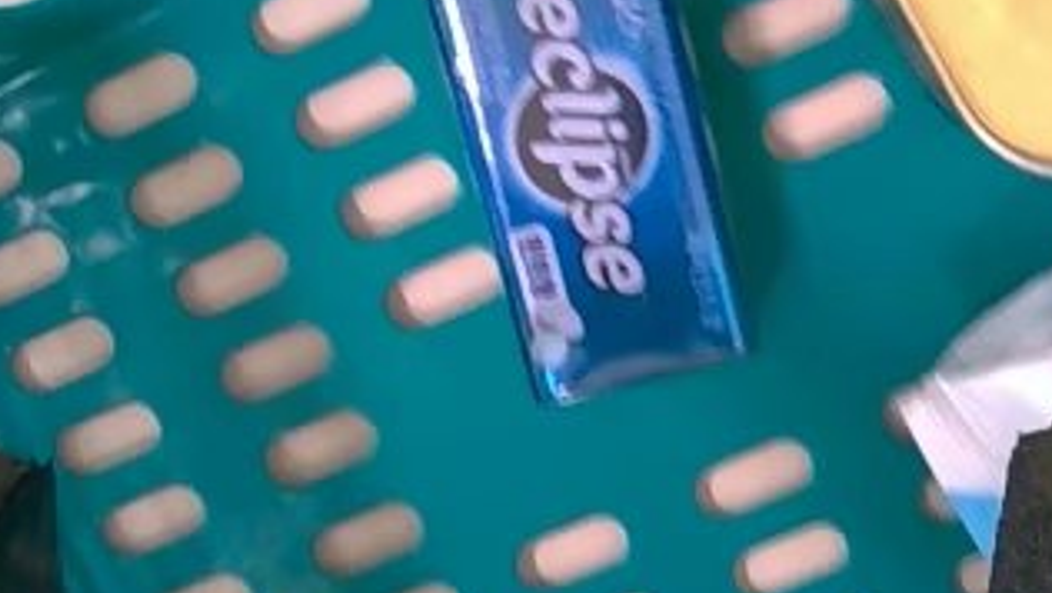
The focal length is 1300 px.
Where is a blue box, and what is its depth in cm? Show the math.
Pixel: (574, 88)
Edge pixels: (478, 176), (701, 119)
Size in the image = √((701 - 478)² + (176 - 119)²) = 230 px
Real size ≈ 3.7 cm
Depth = focal length · real size / size in the image = 1300 · 3.7 / 230 = 20.9 cm
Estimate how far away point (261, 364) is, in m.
0.245
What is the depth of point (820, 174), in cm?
23.2
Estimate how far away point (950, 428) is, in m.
0.208
